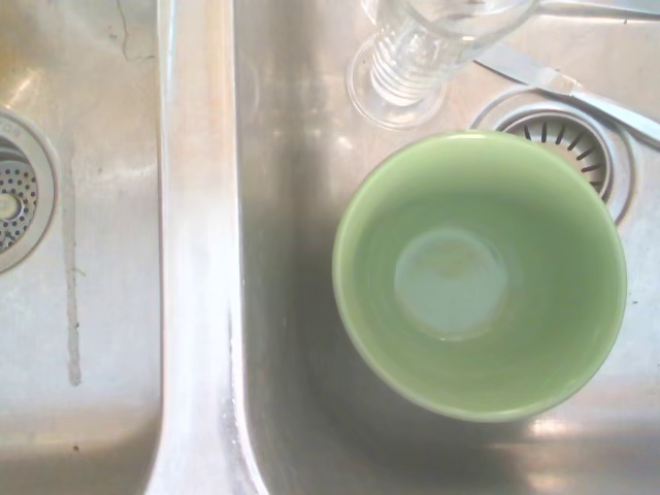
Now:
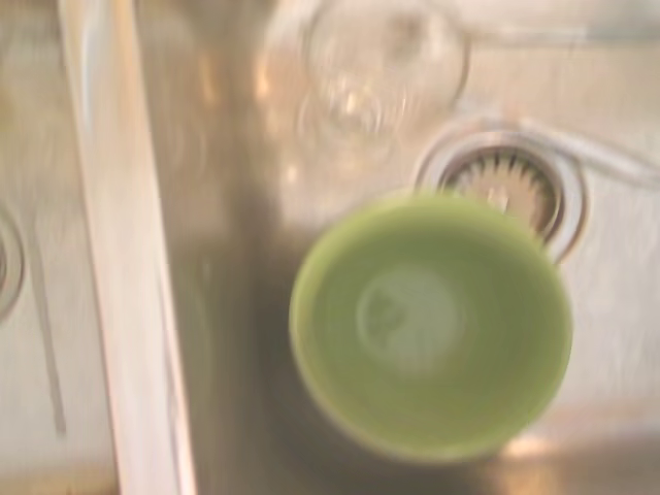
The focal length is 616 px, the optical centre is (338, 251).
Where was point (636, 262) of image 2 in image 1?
out of view
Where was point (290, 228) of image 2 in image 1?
[332, 182]
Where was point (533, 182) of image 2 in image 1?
[581, 157]
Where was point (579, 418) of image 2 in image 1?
[620, 399]
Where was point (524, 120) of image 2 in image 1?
[576, 91]
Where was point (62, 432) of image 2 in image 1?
[77, 376]
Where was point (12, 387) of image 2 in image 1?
[30, 325]
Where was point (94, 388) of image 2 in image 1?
[115, 332]
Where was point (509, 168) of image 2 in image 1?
[560, 138]
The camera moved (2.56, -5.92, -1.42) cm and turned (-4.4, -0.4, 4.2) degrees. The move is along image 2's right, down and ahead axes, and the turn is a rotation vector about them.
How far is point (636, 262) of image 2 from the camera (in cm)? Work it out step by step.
In image 1: out of view, so can't triangulate
Depth ≈ 40.3 cm
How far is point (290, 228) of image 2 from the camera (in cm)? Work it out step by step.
In image 1: (332, 182)
Lens distortion: small
Corrected for the turn = (332, 182) rotated by (4.4, 0.4, -4.2) degrees = (329, 134)
Disparity in y = 134 - 228 = -94 px
Pixels from centre = 134 - 251 = -117 px
Depth = (focal length × move down - pixels from centre × move ahead) / disparity = (616 × (-5.92) - (-117) × (-1.42)) / (-94) = (-3646.72 - 166.14) / (-94) = -3812.86 / (-94) = 40.6 cm
